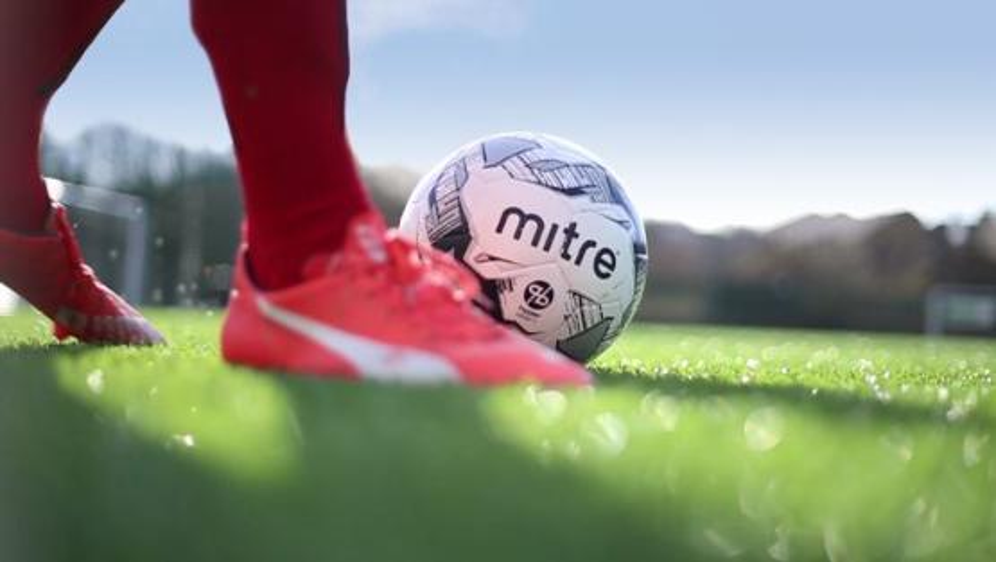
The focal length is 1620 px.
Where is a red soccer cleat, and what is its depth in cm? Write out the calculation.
Position in the image: (384, 322)
Edges: (234, 300), (589, 376)
Apparent span = sqrt((589 - 234)^2 + (376 - 300)^2) = 363 px
True span: about 24.2 cm
Depth = focal length * true span / apparent span = 1620 * 24.2 / 363 = 108.0 cm
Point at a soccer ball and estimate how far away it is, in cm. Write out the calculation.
Position in the image: (537, 237)
Edges: (444, 160), (632, 315)
Apparent span = sqrt((632 - 444)^2 + (315 - 160)^2) = 244 px
True span: about 23.4 cm
Depth = focal length * true span / apparent span = 1620 * 23.4 / 244 = 155.4 cm
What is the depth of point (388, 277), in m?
1.084
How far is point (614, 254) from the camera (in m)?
1.581
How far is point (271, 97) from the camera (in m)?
1.118
